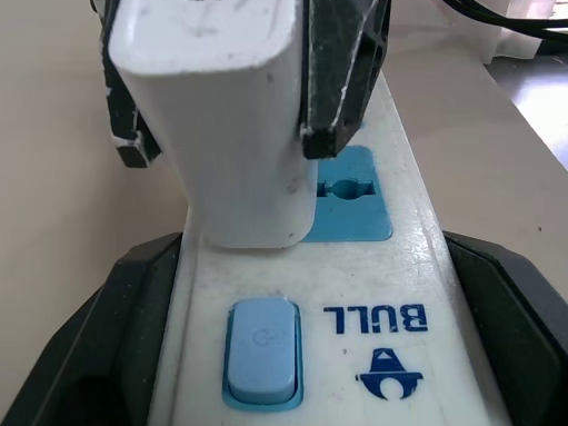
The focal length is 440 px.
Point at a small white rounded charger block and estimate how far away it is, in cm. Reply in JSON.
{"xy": [205, 48], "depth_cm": 5.2}
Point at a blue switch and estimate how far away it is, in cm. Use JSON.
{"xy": [261, 350], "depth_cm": 7.3}
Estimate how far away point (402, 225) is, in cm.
9.5
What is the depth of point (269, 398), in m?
0.068
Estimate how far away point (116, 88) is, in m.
0.064
